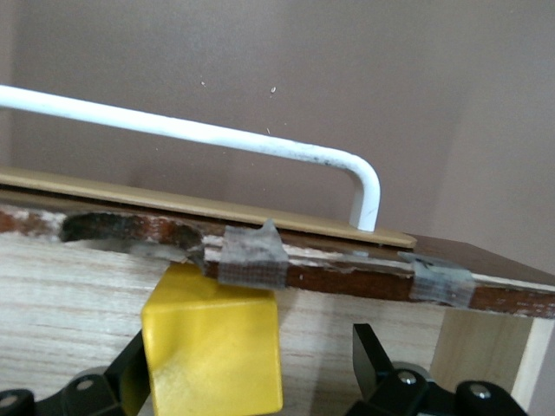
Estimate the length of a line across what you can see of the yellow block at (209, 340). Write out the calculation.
Physical size: about 4.5 cm
Endpoints: (145, 344), (277, 336)
Size in the image = sqrt((277 - 145)^2 + (344 - 336)^2) = 132 px
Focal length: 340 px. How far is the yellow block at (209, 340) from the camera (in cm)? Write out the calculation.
Depth = focal length * physical size / size in the image = 340 * 4.5 / 132 = 11.6 cm
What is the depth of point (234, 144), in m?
0.126
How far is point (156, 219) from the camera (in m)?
0.104
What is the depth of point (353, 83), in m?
0.269
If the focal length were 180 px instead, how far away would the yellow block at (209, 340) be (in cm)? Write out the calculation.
Depth = focal length * physical size / size in the image = 180 * 4.5 / 132 = 6.1 cm
